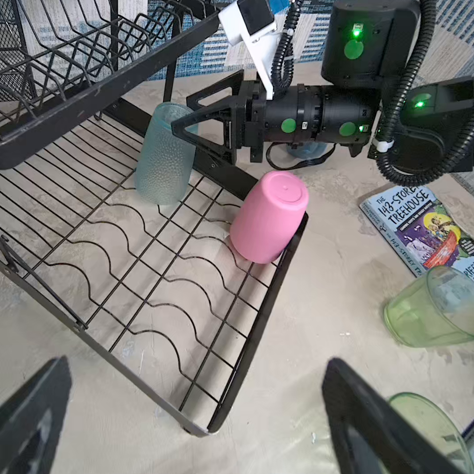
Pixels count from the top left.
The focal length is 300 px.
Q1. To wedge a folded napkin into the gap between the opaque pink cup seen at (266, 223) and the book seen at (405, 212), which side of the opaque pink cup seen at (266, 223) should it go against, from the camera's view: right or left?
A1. Right.

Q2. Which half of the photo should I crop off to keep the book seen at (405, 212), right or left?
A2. Left.

